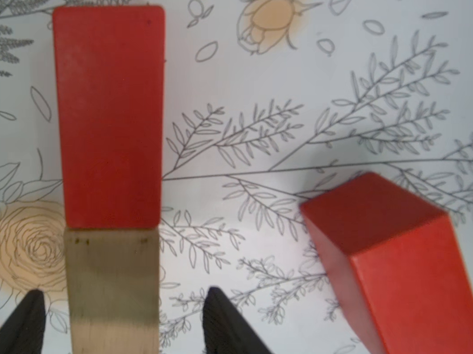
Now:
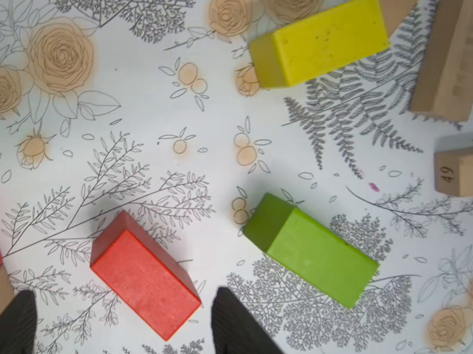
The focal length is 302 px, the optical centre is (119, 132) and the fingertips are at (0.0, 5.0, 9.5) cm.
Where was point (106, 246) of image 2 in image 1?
[385, 231]
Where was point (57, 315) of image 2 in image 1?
[201, 286]
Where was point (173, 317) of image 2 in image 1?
out of view
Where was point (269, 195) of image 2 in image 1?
out of view
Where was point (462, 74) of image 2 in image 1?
out of view
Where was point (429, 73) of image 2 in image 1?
out of view
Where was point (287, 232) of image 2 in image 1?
out of view
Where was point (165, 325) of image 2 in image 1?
out of view
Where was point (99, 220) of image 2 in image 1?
[324, 175]
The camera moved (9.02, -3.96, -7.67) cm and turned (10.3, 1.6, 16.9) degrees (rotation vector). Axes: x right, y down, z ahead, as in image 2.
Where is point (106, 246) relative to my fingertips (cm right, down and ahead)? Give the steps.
In image 1: (385, 231)
Lens distortion: small
Without the rotation = (385, 231) rotated by (-10.3, -1.6, -16.9) degrees = (409, 205)
Shift in x = 409 − 106 = 303 px
Pixels from centre = 409 − 119 = 290 px
Depth = (focal length × move right − pixels from centre × move ahead) ÷ shift = (302 × 9.02 − 290 × (-7.67)) ÷ 303 = (2724.04 − (-2224.3)) ÷ 303 = 4948.34 ÷ 303 = 16.3 cm
Right of the camera ≈ -0.7 cm
Down from the camera ≈ 5.8 cm
From the fingertips = (right, down, depth) − fingertips = (-0.7, 5.8, 16.3) − (0.0, 5.0, 9.5) = (-0.7, 0.8, 6.8) cm
If I closed now, would that point be between the fingertips? no
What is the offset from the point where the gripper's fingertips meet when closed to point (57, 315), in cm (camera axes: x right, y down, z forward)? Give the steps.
In image 1: (201, 286)
Lens distortion: small
Without the rotation = (201, 286) rotated by (-10.3, -1.6, -16.9) degrees = (254, 325)
Shift in x = 254 − 57 = 197 px
Pixels from centre = 254 − 119 = 135 px
Depth = (focal length × move right − pixels from centre × move ahead) ÷ shift = (302 × 9.02 − 135 × (-7.67)) ÷ 197 = (2724.04 − (-1035.45)) ÷ 197 = 3759.49 ÷ 197 = 19.1 cm
Right of the camera ≈ -4.0 cm
Down from the camera ≈ 10.9 cm
From the fingertips = (right, down, depth) − fingertips = (-4.0, 10.9, 19.1) − (0.0, 5.0, 9.5) = (-4.0, 5.9, 9.6) cm
If I closed now, would that point be between the fingertips? no
